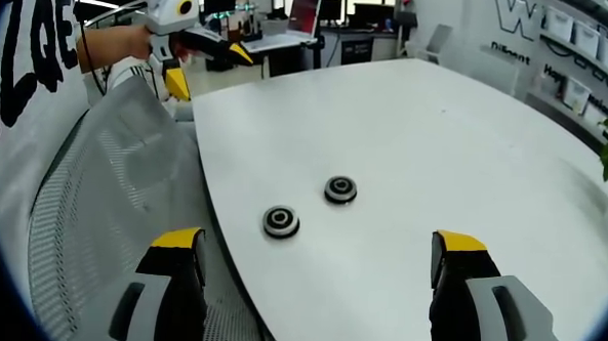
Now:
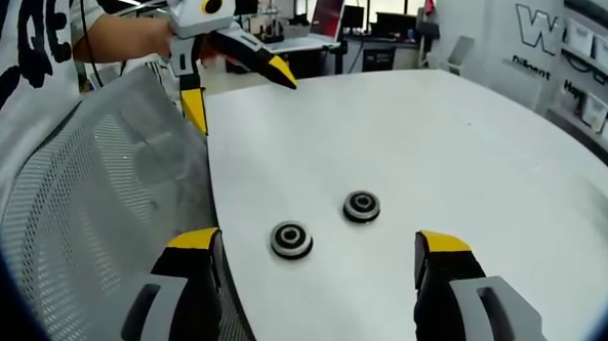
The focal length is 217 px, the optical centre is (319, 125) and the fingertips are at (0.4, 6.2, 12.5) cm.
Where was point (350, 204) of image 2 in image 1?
[330, 188]
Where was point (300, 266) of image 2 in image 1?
[290, 244]
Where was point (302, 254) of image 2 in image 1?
[291, 233]
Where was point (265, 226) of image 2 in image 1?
[257, 211]
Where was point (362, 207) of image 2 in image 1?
[340, 190]
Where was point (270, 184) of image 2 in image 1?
[257, 174]
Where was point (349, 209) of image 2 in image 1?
[329, 192]
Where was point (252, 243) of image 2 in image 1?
[246, 225]
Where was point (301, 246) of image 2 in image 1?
[289, 226]
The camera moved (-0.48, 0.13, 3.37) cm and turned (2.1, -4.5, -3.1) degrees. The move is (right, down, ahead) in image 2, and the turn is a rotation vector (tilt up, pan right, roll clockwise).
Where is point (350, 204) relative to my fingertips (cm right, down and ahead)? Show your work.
In image 1: (330, 188)
Lens distortion: small
With the camera's turn undone = (330, 188) rotated by (-2.1, 4.5, 3.1) degrees = (344, 198)
Disparity in x = 344 - 350 = -6 px, too small to triangulate
Depth ~ 23.9 cm
Right of the camera ~ 3.6 cm
Down from the camera ~ 9.2 cm
From the fingertips = (right, down, depth) - fingertips = (3.6, 9.2, 23.9) - (0.4, 6.2, 12.5) = (3.2, 3.0, 11.4) cm
Would the fingertips close on that exact spot? no
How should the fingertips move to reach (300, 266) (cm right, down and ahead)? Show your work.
In image 1: (290, 244)
Lens distortion: too large to triangulate
Depth ~ 18.4 cm
Right of the camera ~ -1.8 cm
Down from the camera ~ 14.2 cm
From the fingertips = (right, down, depth) - fingertips = (-1.8, 14.2, 18.4) - (0.4, 6.2, 12.5) = (-2.2, 8.0, 5.9) cm
Would the fingertips close on that exact spot? no
